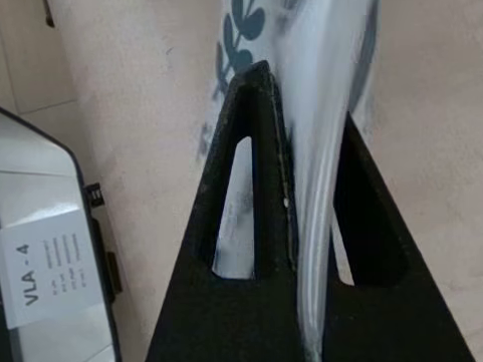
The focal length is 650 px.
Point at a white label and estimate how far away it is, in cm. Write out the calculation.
Pixel: (48, 272)
Endpoints: (34, 220), (59, 316)
Span in pixels = √((59 - 34)² + (316 - 220)²) = 99 px
Actual span ≈ 10.6 cm
Distance = focal length · actual span / span in pixels = 650 · 10.6 / 99 = 69.6 cm
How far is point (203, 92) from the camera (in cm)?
20.3
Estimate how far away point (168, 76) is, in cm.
20.6
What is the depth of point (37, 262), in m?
0.69
